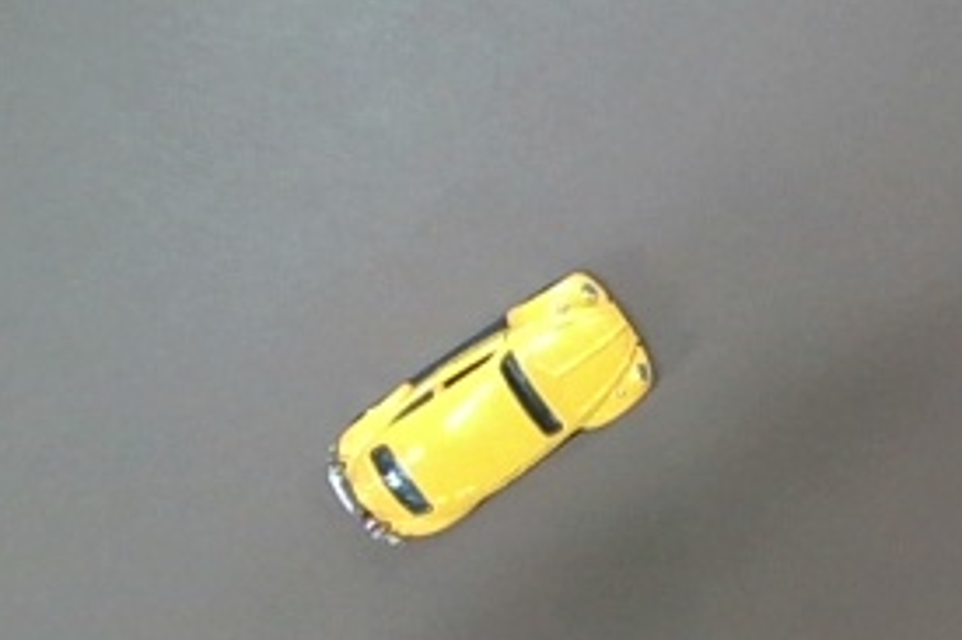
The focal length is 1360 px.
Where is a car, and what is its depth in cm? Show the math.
Position in the image: (491, 410)
Edges: (347, 506), (631, 321)
Size in the image = sqrt((631 - 347)^2 + (506 - 321)^2) = 339 px
Physical size: about 11.3 cm
Depth = focal length * physical size / size in the image = 1360 * 11.3 / 339 = 45.3 cm
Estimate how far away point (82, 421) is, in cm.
44.6
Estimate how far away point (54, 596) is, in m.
0.458
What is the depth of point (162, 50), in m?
0.422
